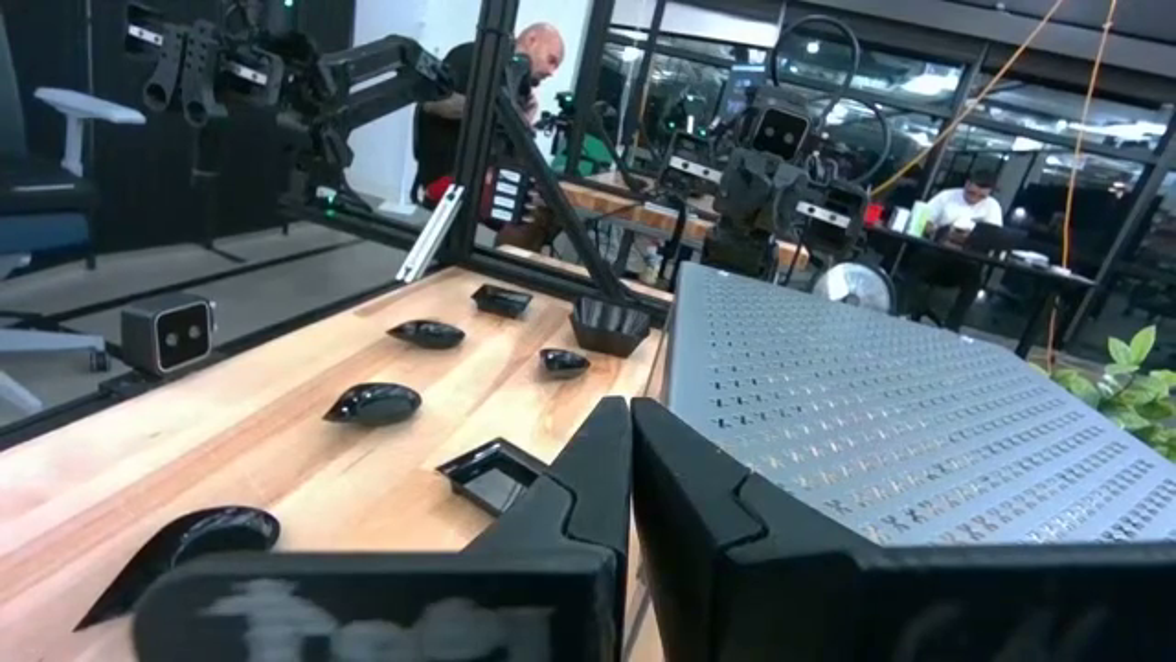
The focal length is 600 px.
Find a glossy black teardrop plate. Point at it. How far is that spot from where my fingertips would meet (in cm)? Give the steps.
Where the fingertips would meet: at (641, 430), depth ≈ 10.9 cm
Glossy black teardrop plate: at (373, 405), depth ≈ 42.2 cm
Ahead = object depth − fingertip depth = 42.2 − 10.9 = 31.3 cm
Right of the fingertips ≈ -15.9 cm
Down from the fingertips ≈ 3.6 cm
Straight-line distance = √(ahead² + right² + down²) = √(31.3² + (-15.9)² + 3.6²) = 35.3 cm
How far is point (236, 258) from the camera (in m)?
3.104
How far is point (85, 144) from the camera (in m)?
1.685
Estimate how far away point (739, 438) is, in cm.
19.3
